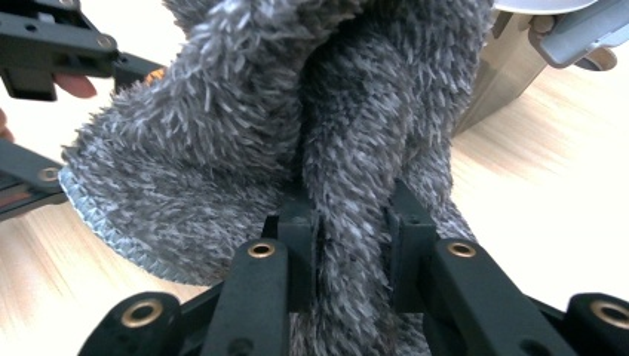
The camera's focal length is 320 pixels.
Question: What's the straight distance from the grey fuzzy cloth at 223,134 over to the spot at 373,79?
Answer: about 3.9 cm

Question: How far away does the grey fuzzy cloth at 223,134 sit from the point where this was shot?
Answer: about 7.9 cm

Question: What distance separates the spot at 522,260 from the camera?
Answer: about 20.0 cm

